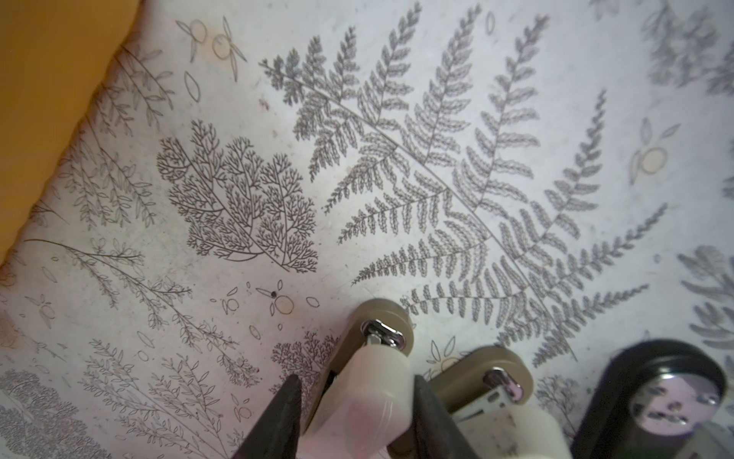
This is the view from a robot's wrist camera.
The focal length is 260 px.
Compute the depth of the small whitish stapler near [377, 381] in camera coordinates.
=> Roughly 7.9 centimetres.
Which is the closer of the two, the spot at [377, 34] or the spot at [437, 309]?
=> The spot at [377, 34] is in front.
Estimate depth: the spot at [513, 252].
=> It's 9.8 centimetres away.
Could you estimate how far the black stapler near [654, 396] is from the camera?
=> The depth is 9.8 centimetres.
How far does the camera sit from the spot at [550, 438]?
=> I'd estimate 7.6 centimetres.
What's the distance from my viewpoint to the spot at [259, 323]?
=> Roughly 12.3 centimetres.
